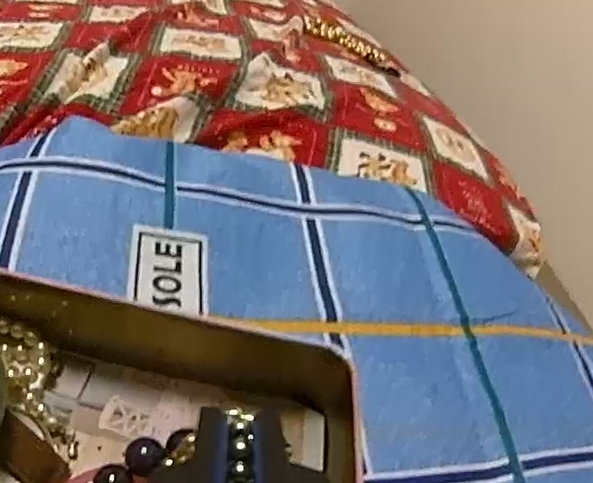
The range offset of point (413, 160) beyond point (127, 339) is 24.6 centimeters.
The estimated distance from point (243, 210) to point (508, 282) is 16.3 centimeters.
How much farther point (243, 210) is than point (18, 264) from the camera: 6.7 centimeters.
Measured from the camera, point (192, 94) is 36.5 centimeters away.
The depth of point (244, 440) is 11.1 centimeters.
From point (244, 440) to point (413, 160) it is 35.9 centimeters.
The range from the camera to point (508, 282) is 30.2 centimeters.
